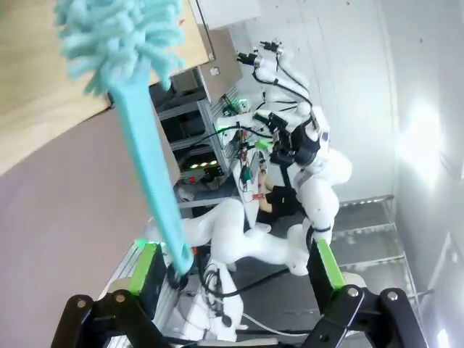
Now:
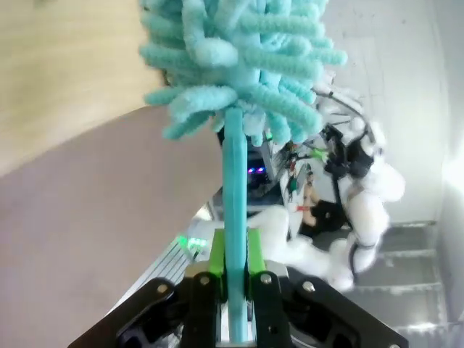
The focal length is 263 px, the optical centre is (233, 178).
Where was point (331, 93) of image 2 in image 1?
[276, 80]
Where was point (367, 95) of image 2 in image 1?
[314, 79]
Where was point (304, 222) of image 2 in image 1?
[261, 209]
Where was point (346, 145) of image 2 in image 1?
[291, 132]
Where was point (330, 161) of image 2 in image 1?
[276, 150]
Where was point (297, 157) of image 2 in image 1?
[248, 146]
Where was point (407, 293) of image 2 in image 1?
[372, 269]
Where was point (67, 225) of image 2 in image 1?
[27, 245]
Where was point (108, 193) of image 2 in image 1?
[61, 207]
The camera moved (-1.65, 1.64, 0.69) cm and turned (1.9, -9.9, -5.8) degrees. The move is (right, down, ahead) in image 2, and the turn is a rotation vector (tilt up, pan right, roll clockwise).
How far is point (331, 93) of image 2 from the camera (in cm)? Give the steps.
Same point in image 1: (276, 80)
Lens distortion: too large to triangulate
Estimated depth ≈ 162.2 cm
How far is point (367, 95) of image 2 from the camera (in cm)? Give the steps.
Same point in image 1: (314, 79)
Lens distortion: too large to triangulate
Estimated depth ≈ 288.3 cm
